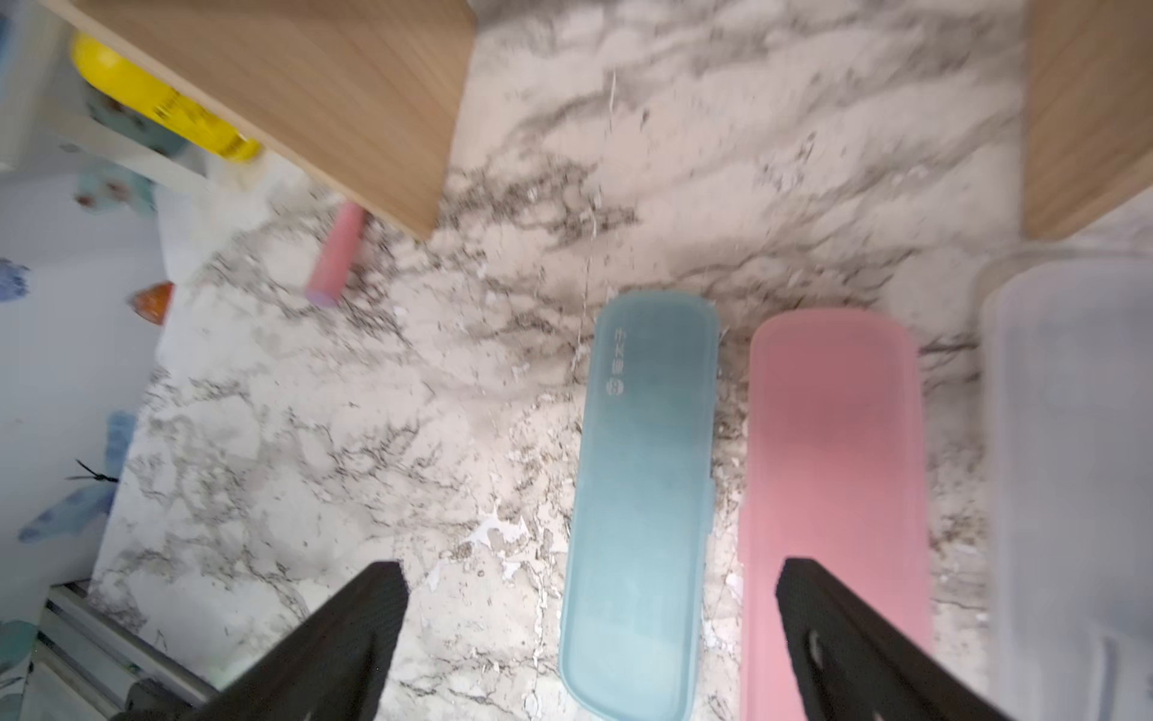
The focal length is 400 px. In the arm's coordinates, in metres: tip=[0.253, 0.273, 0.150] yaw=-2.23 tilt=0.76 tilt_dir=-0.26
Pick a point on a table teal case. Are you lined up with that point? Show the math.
Table teal case: pixel (642, 514)
Going straight down, the gripper lands at: (676, 517)
Gap right in the picture ≈ -0.018 m
Gap up in the picture ≈ 0.000 m
Picture right, in the arm's axes = (cos(yaw), sin(yaw)) = (cos(-2.23), sin(-2.23)) = (-0.612, -0.790)
Picture up, in the arm's axes = (-sin(yaw), cos(yaw)) = (0.790, -0.612)
Move = gap right × picture right + gap up × picture up = -0.018 × (-0.612, -0.790) + 0.000 × (0.790, -0.612) = (0.011, 0.014) m
New position = tip + move = (0.253, 0.273) + (0.011, 0.014) = (0.264, 0.287) m
Length of the move = √(0.011² + 0.014²) = 0.018 m
Lined up (within 0.02 m)? 0.018 < 0.02, so yes
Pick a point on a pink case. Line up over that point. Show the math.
Pink case: pixel (835, 494)
Going straight down, the gripper lands at: (676, 517)
Gap right in the picture ≈ 0.076 m
Gap up in the picture ≈ 0.015 m
Picture right, in the arm's axes = (cos(yaw), sin(yaw)) = (cos(-2.23), sin(-2.23)) = (-0.612, -0.790)
Picture up, in the arm's axes = (-sin(yaw), cos(yaw)) = (0.790, -0.612)
Move = gap right × picture right + gap up × picture up = 0.076 × (-0.612, -0.790) + 0.015 × (0.790, -0.612) = (-0.035, -0.069) m
New position = tip + move = (0.253, 0.273) + (-0.035, -0.069) = (0.218, 0.204) m
Length of the move = √((-0.035)² + (-0.069)²) = 0.077 m
Already lined up (within 0.02 m)? 0.077 ≥ 0.02, so no
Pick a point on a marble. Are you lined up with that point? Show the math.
Marble: pixel (770, 156)
Going straight down, the gripper lands at: (676, 517)
Gap right in the picture ≈ 0.064 m
Gap up in the picture ≈ 0.198 m
Picture right, in the arm's axes = (cos(yaw), sin(yaw)) = (cos(-2.23), sin(-2.23)) = (-0.612, -0.790)
Picture up, in the arm's axes = (-sin(yaw), cos(yaw)) = (0.790, -0.612)
Move = gap right × picture right + gap up × picture up = 0.064 × (-0.612, -0.790) + 0.198 × (0.790, -0.612) = (0.117, -0.172) m
New position = tip + move = (0.253, 0.273) + (0.117, -0.172) = (0.370, 0.101) m
Length of the move = √(0.117² + (-0.172)²) = 0.208 m
Lined up (within 0.02 m)? 0.208 ≥ 0.02, so no
